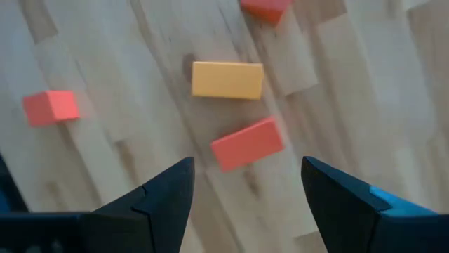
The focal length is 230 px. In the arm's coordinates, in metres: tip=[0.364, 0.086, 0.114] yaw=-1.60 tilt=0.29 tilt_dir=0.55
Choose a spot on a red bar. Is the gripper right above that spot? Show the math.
Red bar: pixel (247, 143)
Going straight down, the gripper lands at: (257, 135)
Offset right in the image ~ -0.009 m
Offset up in the image ~ -0.007 m
Image right, in the arm's axes = (cos(yaw), sin(yaw)) = (cos(-1.60), sin(-1.60)) = (-0.029, -1.000)
Image up, in the arm's axes = (-sin(yaw), cos(yaw)) = (1.000, -0.029)
Move = offset right * image right + offset up * image up = -0.009 * (-0.029, -1.000) + (-0.007) * (1.000, -0.029) = (-0.007, 0.009) m
New position = tip + move = (0.364, 0.086) + (-0.007, 0.009) = (0.357, 0.095) m
Distance to move = sqrt((-0.007)**2 + 0.009**2) = 0.011 m
Lined up (within 0.02 m)? 0.011 < 0.02, so yes
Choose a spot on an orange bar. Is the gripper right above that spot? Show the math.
Orange bar: pixel (228, 79)
Going straight down, the gripper lands at: (257, 135)
Offset right in the image ~ -0.025 m
Offset up in the image ~ 0.048 m
Image right, in the arm's axes = (cos(yaw), sin(yaw)) = (cos(-1.60), sin(-1.60)) = (-0.029, -1.000)
Image up, in the arm's axes = (-sin(yaw), cos(yaw)) = (1.000, -0.029)
Move = offset right * image right + offset up * image up = -0.025 * (-0.029, -1.000) + 0.048 * (1.000, -0.029) = (0.049, 0.024) m
New position = tip + move = (0.364, 0.086) + (0.049, 0.024) = (0.413, 0.110) m
Distance to move = sqrt(0.049**2 + 0.024**2) = 0.055 m
Lined up (within 0.02 m)? 0.055 >= 0.02, so no
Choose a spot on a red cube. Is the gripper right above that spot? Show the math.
Red cube: pixel (49, 107)
Going straight down, the gripper lands at: (257, 135)
Offset right in the image ~ -0.195 m
Offset up in the image ~ 0.022 m
Image right, in the arm's axes = (cos(yaw), sin(yaw)) = (cos(-1.60), sin(-1.60)) = (-0.029, -1.000)
Image up, in the arm's axes = (-sin(yaw), cos(yaw)) = (1.000, -0.029)
Move = offset right * image right + offset up * image up = -0.195 * (-0.029, -1.000) + 0.022 * (1.000, -0.029) = (0.028, 0.194) m
New position = tip + move = (0.364, 0.086) + (0.028, 0.194) = (0.392, 0.280) m
Distance to move = sqrt(0.028**2 + 0.194**2) = 0.196 m
Lined up (within 0.02 m)? 0.196 >= 0.02, so no
